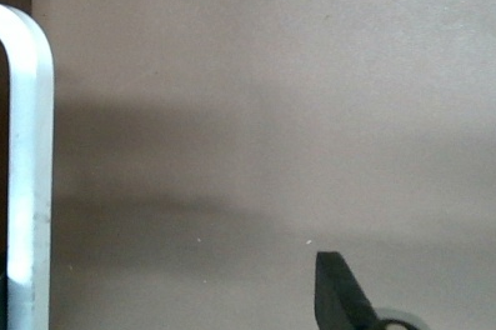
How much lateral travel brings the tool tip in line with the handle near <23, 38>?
0.036m left.
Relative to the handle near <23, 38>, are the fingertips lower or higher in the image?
Lower.
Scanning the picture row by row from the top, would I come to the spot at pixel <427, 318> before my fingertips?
No.
